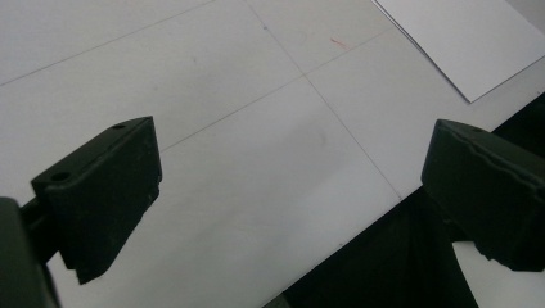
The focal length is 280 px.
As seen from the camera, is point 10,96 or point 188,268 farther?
point 10,96

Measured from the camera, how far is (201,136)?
175mm

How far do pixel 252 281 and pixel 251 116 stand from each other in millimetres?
100

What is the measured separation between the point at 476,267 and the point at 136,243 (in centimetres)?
19.6

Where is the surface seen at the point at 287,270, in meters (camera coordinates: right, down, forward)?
(0.008, 0.064, 0.154)

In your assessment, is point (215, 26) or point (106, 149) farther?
point (215, 26)

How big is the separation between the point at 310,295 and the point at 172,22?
0.672 ft

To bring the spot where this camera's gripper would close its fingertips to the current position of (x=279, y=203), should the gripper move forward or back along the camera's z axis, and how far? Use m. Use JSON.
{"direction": "forward", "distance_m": 0.058}

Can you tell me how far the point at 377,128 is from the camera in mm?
191

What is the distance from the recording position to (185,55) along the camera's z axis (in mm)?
195

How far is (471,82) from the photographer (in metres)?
0.212

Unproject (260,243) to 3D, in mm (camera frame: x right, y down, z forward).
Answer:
(-7, 50, 157)

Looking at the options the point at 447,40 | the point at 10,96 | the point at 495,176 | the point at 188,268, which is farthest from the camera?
the point at 447,40

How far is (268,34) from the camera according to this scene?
0.209 m

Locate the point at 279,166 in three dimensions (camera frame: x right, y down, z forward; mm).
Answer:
(4, 7, 174)

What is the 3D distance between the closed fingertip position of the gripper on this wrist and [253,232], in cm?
7.3

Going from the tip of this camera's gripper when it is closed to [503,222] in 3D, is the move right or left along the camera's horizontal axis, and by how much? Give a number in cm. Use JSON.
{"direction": "right", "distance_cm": 4.8}

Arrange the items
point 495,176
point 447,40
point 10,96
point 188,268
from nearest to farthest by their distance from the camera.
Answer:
point 495,176 < point 188,268 < point 10,96 < point 447,40

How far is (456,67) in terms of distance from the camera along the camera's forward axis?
0.706 feet

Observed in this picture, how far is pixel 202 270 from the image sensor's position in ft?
0.489

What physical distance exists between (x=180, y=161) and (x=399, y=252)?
141 millimetres

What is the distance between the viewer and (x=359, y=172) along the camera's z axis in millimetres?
179

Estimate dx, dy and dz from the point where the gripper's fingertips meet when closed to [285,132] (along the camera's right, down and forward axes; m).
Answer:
(0.004, -0.009, 0.075)

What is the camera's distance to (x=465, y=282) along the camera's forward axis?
0.517ft

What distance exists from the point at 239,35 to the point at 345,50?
0.080 m

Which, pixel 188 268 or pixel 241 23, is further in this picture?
pixel 241 23
